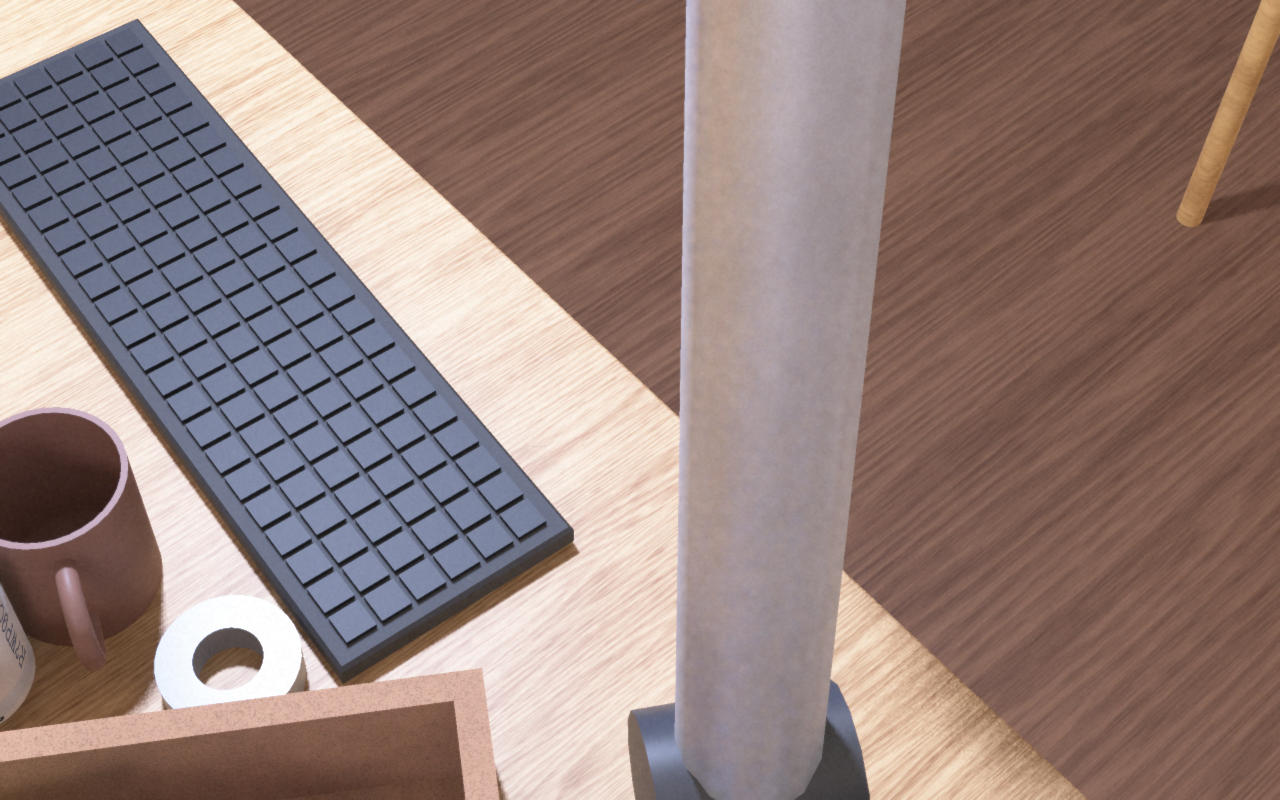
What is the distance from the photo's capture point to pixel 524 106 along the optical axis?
6.979 feet

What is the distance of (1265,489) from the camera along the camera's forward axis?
6.061 ft

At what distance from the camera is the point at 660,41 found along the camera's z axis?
7.209 feet

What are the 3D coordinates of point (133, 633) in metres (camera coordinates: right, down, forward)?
(-0.235, 0.108, 0.859)

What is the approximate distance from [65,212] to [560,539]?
1.096ft

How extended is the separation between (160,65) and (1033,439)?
42.61 inches

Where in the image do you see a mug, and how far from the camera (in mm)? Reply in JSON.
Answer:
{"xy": [56, 501], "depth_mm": 880}

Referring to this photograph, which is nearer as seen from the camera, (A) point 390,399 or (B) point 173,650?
(B) point 173,650

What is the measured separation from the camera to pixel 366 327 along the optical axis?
0.95 m

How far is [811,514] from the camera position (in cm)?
56.4

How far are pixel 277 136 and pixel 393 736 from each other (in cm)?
40.8

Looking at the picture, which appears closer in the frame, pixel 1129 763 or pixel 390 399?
pixel 390 399

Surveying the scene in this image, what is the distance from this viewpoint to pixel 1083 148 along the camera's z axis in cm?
211.6

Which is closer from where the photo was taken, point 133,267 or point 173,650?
point 173,650

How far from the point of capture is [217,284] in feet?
3.15

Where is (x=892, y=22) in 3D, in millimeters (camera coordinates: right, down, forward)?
(62, -92, 453)

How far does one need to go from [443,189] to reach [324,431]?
45.99 inches

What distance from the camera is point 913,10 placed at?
2243mm
